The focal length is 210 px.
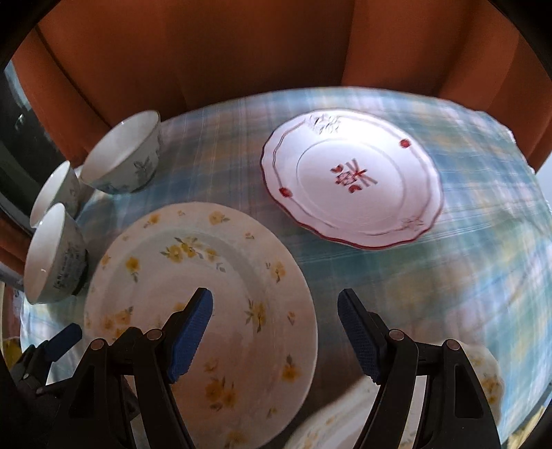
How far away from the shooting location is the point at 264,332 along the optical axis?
0.13m

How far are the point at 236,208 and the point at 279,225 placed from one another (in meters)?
0.05

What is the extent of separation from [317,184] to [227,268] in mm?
111

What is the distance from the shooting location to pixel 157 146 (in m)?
0.20

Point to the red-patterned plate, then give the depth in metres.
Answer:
(351, 180), 0.193 metres

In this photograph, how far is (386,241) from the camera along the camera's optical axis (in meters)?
0.14

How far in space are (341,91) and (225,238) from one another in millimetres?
292

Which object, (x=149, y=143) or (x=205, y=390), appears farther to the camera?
(x=149, y=143)

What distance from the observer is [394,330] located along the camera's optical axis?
0.07m

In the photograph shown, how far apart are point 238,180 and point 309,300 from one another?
0.15 metres

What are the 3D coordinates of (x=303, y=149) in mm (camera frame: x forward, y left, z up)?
(208, -31, 91)

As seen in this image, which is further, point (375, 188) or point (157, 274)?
point (375, 188)

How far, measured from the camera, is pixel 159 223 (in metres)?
0.16

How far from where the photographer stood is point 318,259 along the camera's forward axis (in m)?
0.17

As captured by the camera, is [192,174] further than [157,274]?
Yes

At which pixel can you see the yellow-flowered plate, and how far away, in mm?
(207,276), 160 mm

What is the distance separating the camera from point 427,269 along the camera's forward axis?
152 millimetres

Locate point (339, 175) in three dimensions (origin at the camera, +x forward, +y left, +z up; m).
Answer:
(0.196, -0.064, 0.060)

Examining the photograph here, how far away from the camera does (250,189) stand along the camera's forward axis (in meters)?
0.21
